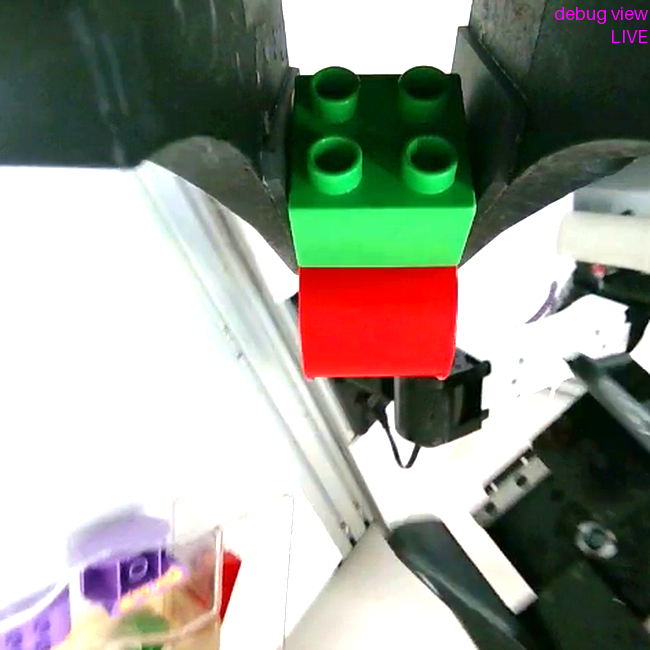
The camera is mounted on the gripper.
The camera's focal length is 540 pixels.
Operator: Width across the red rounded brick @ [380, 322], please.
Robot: 3.1 centimeters
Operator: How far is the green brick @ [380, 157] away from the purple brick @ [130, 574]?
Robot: 36.6 centimeters
